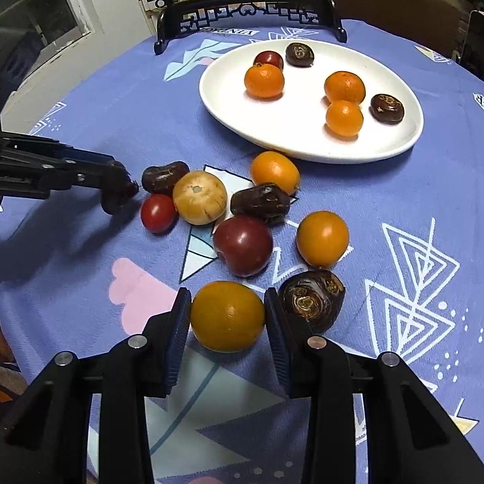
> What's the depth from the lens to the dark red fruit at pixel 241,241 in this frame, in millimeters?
155 mm
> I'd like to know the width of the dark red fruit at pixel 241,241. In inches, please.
1.4 in
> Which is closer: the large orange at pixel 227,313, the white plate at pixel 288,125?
the large orange
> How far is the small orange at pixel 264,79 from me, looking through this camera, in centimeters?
23.0 cm
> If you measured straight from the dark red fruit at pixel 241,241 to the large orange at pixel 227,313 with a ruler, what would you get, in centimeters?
5.9 cm
